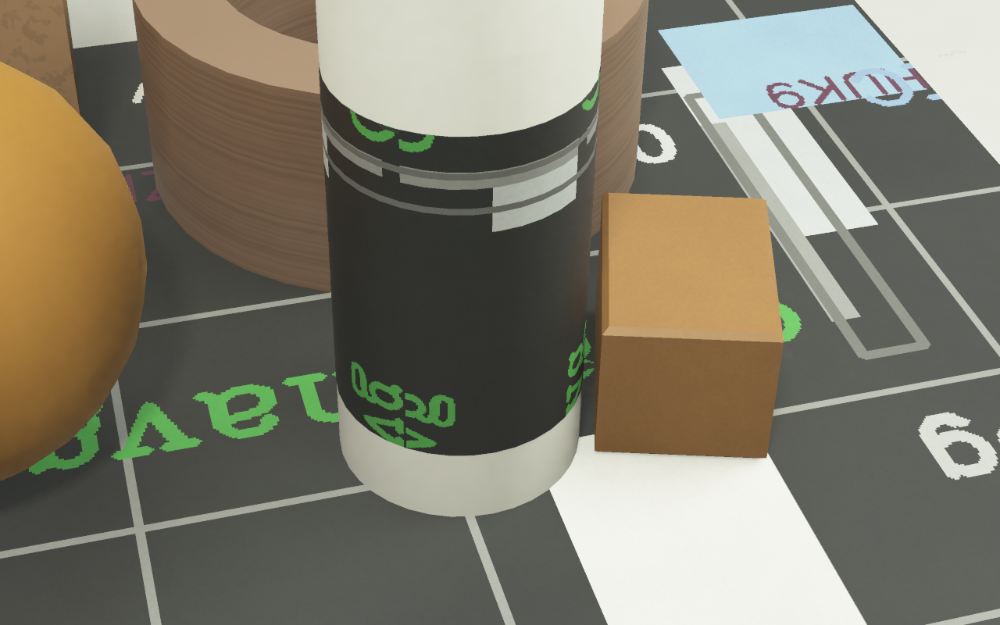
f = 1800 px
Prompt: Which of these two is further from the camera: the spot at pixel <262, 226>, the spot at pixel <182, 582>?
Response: The spot at pixel <262, 226>.

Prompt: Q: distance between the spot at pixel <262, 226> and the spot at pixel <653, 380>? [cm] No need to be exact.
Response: 9 centimeters.

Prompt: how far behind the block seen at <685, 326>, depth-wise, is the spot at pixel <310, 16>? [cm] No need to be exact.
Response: 11 centimeters.

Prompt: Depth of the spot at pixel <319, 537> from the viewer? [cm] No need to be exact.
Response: 32 centimeters.

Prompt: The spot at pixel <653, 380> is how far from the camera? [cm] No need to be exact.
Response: 32 centimeters.

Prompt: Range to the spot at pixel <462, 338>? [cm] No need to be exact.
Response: 30 centimeters.

